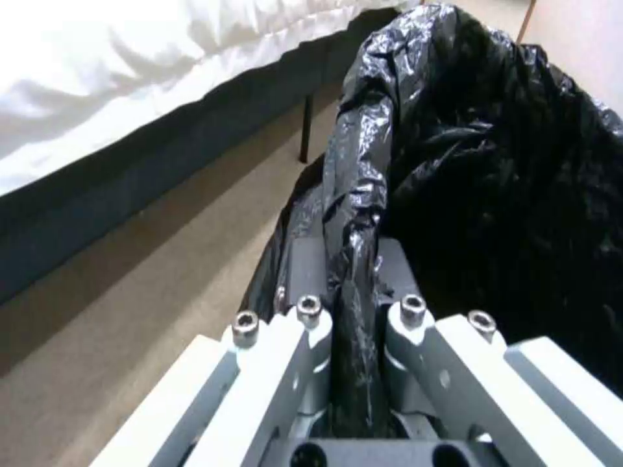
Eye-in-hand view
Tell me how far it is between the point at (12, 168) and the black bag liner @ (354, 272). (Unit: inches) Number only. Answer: 12.9
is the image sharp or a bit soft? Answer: a bit soft and grainy
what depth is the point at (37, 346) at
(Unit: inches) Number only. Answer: 20.3
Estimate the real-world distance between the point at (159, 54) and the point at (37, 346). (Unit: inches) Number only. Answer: 17.1
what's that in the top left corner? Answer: It looks like white bedding on a bed.
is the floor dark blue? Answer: no, it's beige-brown
